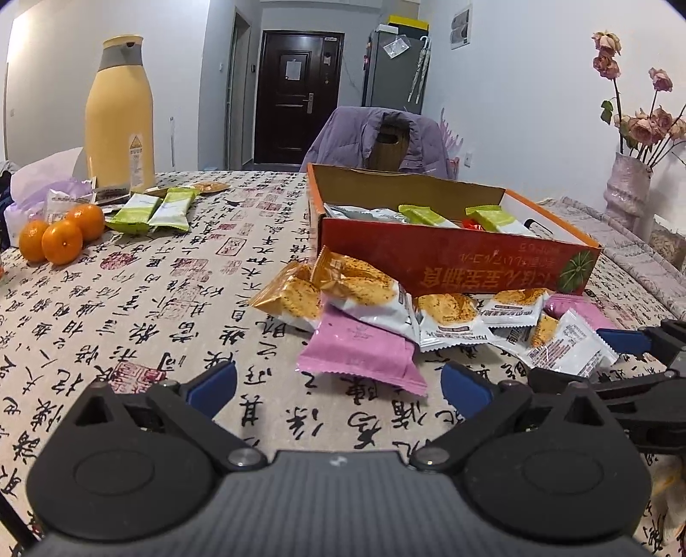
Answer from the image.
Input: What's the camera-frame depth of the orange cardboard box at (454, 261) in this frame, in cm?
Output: Roughly 26.0 cm from the viewpoint.
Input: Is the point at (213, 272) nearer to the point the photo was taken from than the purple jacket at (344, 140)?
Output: yep
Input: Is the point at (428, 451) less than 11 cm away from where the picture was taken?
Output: yep
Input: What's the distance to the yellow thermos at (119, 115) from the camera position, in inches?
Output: Somewhere near 15.4 in.
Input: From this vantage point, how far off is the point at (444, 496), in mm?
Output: The depth is 46 mm.
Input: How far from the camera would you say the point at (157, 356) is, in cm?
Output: The camera is 18.2 cm from the point at (157, 356).
